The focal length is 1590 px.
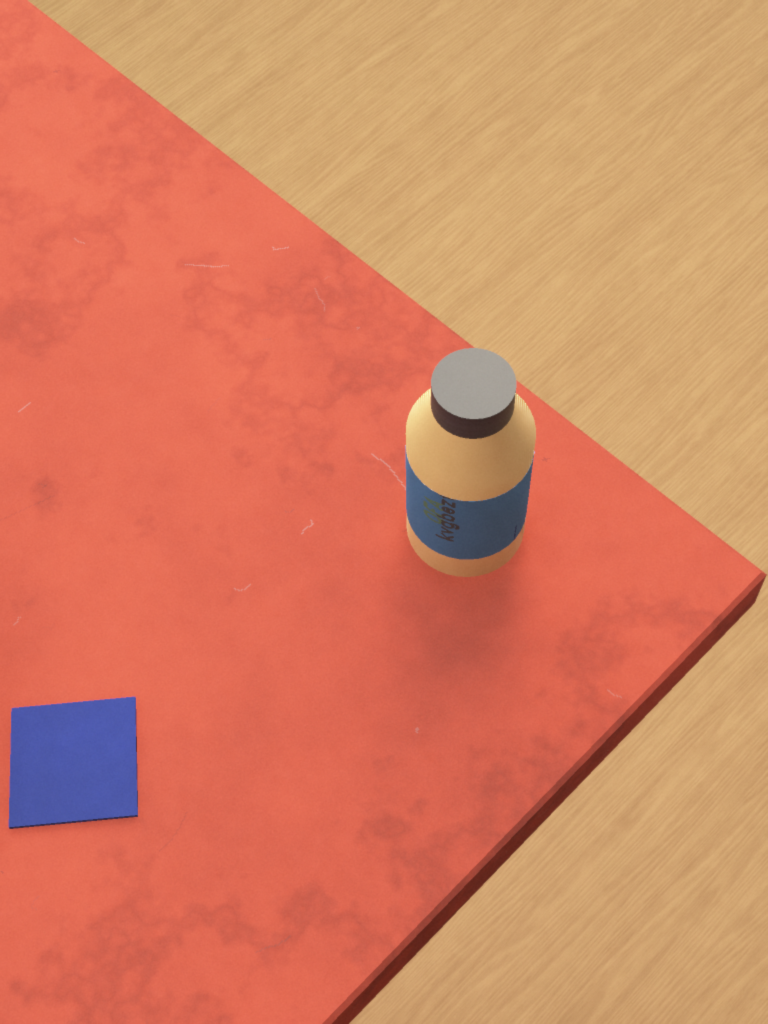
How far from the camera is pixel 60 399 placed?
67.9cm

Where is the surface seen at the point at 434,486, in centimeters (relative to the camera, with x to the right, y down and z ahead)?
(1.8, -0.9, 58.0)

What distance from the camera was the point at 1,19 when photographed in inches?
31.14

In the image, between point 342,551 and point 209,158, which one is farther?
point 209,158

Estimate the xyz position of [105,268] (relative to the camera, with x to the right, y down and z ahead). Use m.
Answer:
(-0.125, -0.109, 0.713)

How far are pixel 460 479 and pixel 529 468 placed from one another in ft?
0.103

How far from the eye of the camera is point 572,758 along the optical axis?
0.595 metres

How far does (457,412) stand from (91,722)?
18.6 cm

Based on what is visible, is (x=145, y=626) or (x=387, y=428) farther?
(x=387, y=428)

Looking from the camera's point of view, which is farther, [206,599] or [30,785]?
[206,599]

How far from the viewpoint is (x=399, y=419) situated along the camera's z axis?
67.1 cm

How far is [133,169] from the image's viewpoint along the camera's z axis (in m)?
0.741

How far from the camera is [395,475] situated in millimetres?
657

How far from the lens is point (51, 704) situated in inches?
23.91

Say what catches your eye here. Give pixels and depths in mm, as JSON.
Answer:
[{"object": "bottle", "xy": [469, 465], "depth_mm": 567}]

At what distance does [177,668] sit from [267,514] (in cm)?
7.6

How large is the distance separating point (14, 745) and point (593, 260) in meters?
1.220

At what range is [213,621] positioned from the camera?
62.6 cm
